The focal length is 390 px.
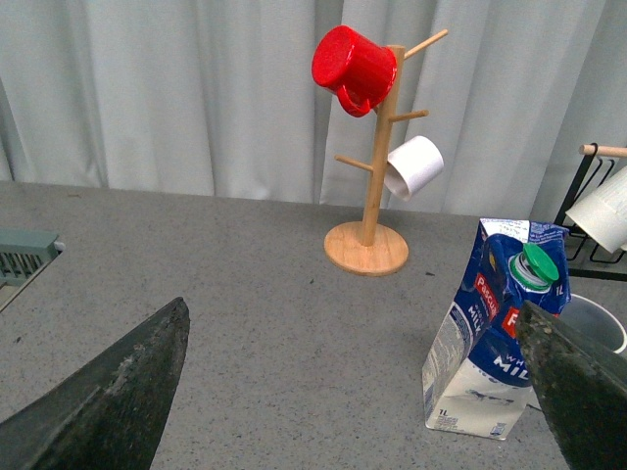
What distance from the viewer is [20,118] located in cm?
66.1

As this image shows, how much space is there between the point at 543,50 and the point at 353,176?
13.22 inches

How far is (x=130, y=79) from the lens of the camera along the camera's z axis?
61.7cm

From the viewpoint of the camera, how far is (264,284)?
0.530 metres

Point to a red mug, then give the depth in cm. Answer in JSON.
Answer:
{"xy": [353, 66], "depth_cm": 39.9}

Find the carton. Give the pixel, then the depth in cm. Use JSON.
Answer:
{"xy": [495, 338], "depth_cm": 28.1}

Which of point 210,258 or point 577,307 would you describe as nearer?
point 577,307

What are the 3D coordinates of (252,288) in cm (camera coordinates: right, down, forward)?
(-8.1, 6.2, 52.2)

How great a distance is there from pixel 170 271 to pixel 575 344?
526mm

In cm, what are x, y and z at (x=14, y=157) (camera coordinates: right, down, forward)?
(-55.0, -15.5, 71.4)

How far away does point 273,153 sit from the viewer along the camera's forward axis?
0.674 m

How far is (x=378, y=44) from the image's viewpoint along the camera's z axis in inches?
22.31

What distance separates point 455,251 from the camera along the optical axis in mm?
623

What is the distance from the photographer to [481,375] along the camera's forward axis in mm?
300

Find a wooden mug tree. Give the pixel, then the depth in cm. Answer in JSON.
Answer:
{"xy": [379, 159], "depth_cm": 51.3}

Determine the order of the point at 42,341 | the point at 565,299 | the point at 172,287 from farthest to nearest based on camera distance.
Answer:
1. the point at 172,287
2. the point at 42,341
3. the point at 565,299

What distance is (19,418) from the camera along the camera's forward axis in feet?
0.202

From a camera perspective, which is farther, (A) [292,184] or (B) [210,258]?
(A) [292,184]

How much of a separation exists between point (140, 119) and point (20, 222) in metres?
0.252

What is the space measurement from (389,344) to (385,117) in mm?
272
